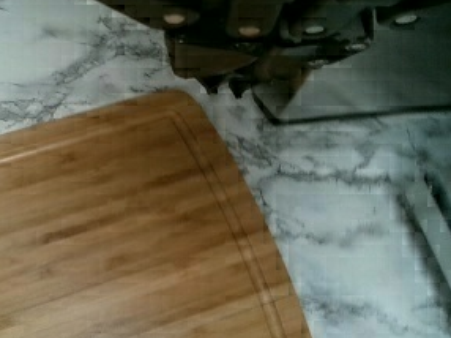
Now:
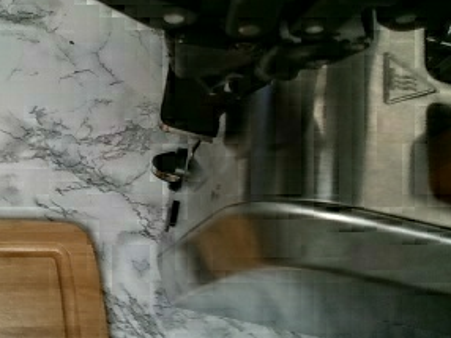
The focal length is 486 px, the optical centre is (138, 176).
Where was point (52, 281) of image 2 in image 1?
[176, 136]
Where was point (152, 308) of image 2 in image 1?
[259, 140]
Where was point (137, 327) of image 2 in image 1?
[253, 158]
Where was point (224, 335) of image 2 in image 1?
[326, 142]
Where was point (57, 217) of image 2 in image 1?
[156, 92]
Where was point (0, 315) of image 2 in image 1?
[145, 172]
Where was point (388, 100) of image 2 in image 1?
out of view
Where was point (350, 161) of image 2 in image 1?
out of view
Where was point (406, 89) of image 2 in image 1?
out of view
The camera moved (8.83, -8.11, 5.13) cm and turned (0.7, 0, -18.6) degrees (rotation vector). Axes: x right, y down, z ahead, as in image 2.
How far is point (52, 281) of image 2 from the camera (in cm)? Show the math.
In image 1: (176, 136)
Lens distortion: small
Corrected for the turn = (176, 136) rotated by (-0.7, 0, 18.6) degrees = (186, 156)
Disparity in x = 186 - 52 = 134 px
Pixels from centre = 186 - 138 = 48 px
Depth = (focal length * move right - pixels from centre * move ahead) / disparity = (486 * 8.83 - 48 * 5.13) / 134 = (4291.38 - 246.24) / 134 = 4045.14 / 134 = 30.2 cm
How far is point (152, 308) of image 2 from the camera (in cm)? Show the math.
In image 1: (259, 140)
Lens distortion: small
Corrected for the turn = (259, 140) rotated by (-0.7, 0, 18.6) degrees = (263, 186)
Disparity in y = 186 - 308 = -122 px
Pixels from centre = 186 - 176 = 10 px
Depth = (focal length * move down - pixels from centre * move ahead) / disparity = (486 * (-8.11) - 10 * 5.13) / (-122) = (-3941.46 - 51.3) / (-122) = -3992.76 / (-122) = 32.7 cm
